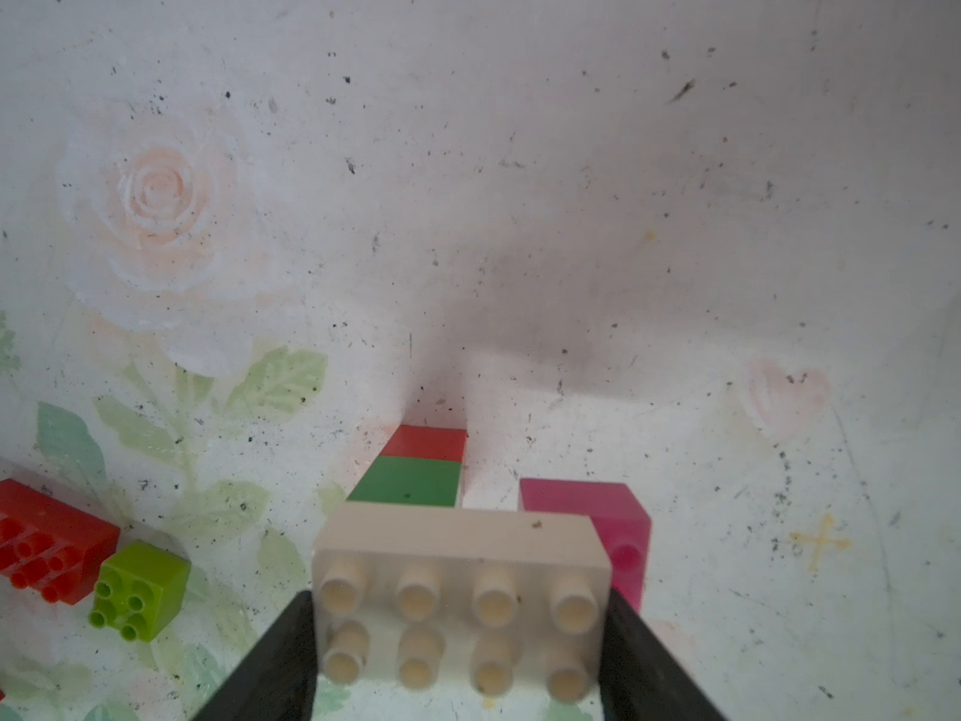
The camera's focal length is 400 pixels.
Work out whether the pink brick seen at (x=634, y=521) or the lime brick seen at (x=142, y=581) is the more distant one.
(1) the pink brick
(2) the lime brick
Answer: (2) the lime brick
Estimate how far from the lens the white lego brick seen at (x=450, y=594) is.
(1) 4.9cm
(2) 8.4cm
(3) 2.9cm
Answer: (2) 8.4cm
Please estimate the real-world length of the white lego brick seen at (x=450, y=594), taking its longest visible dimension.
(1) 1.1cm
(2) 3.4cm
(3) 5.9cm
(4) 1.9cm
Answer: (3) 5.9cm
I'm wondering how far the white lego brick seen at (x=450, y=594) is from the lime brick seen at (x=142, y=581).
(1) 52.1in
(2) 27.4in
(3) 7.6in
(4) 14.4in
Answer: (3) 7.6in
